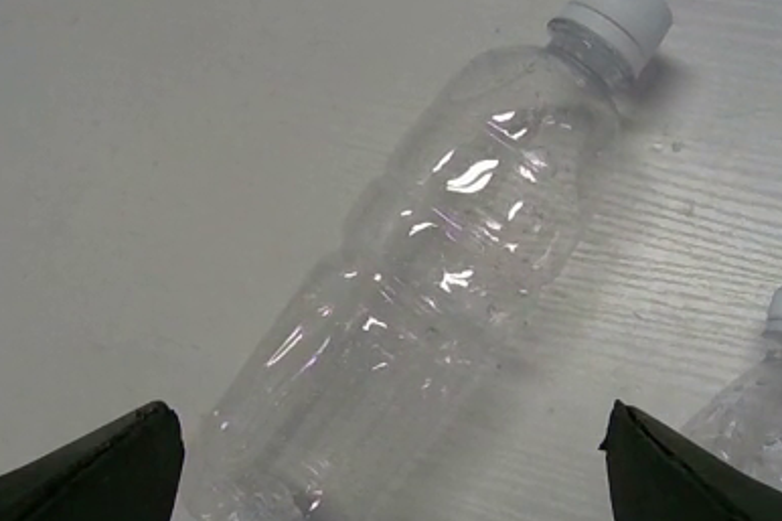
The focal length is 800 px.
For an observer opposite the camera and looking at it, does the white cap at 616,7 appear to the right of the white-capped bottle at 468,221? no
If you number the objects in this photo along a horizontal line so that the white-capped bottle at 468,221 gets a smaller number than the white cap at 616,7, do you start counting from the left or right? left
